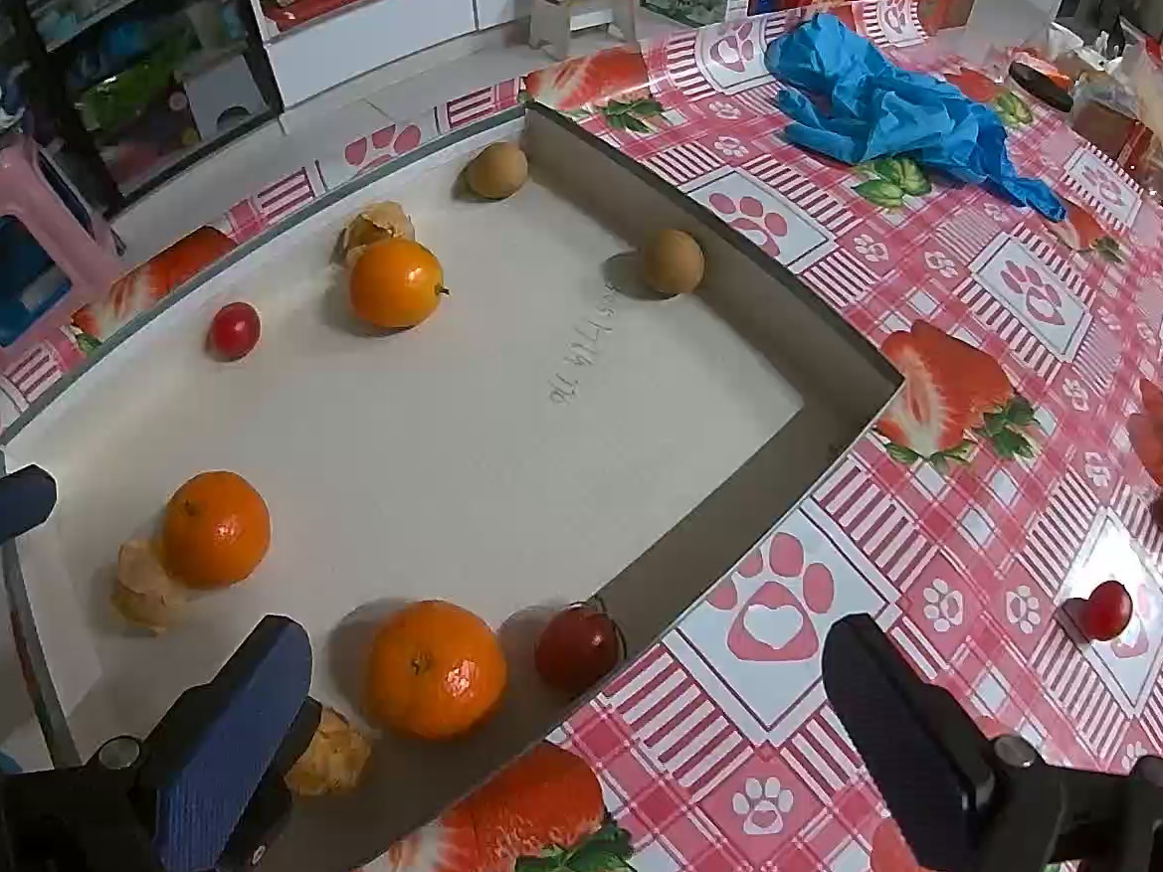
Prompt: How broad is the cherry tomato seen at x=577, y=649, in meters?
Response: 0.025 m

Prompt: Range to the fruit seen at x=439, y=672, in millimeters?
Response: 141 mm

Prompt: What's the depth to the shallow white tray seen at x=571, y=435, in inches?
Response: 8.2 in

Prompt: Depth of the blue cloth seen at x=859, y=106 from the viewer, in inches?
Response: 11.8 in

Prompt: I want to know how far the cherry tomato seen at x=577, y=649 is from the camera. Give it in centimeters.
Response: 15.7 cm

